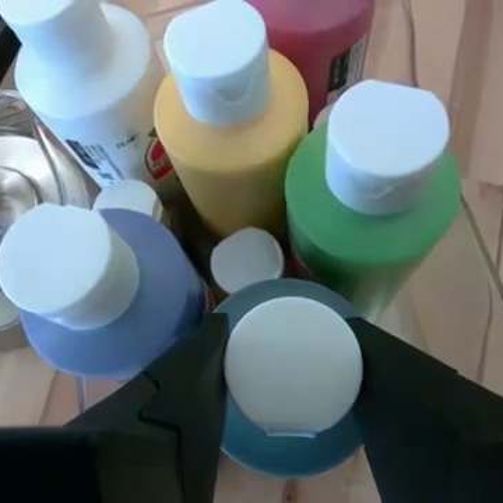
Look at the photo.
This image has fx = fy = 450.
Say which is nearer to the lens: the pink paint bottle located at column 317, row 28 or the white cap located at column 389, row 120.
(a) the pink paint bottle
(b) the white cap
(b)
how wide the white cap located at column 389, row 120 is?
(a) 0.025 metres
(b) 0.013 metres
(a)
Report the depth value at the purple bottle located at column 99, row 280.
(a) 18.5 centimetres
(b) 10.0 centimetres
(b)
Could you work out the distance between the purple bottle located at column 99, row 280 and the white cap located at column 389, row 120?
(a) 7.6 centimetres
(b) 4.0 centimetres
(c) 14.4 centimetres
(a)
